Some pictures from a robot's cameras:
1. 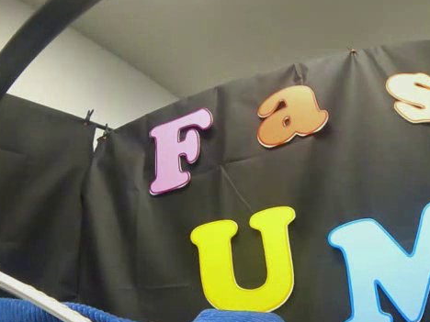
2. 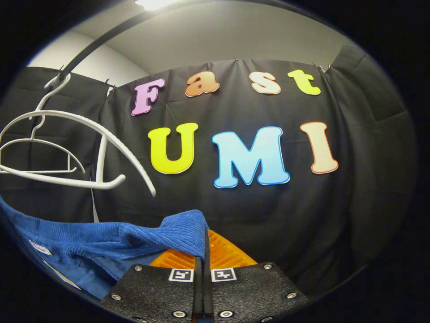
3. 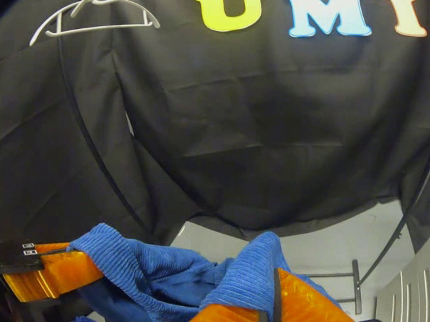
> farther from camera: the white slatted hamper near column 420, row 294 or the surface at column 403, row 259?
It's the surface at column 403, row 259.
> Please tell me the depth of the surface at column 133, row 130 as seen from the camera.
Depth: 115.6 cm.
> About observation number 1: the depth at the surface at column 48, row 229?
Looks like 99.5 cm.
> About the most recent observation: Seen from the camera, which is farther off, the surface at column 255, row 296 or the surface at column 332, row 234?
Looks like the surface at column 332, row 234.
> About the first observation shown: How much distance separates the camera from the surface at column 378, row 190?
Roughly 59.8 cm from the viewpoint.
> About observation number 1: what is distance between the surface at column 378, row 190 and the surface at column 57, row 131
Roughly 132.6 cm.
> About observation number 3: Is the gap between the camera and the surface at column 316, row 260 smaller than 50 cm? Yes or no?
no
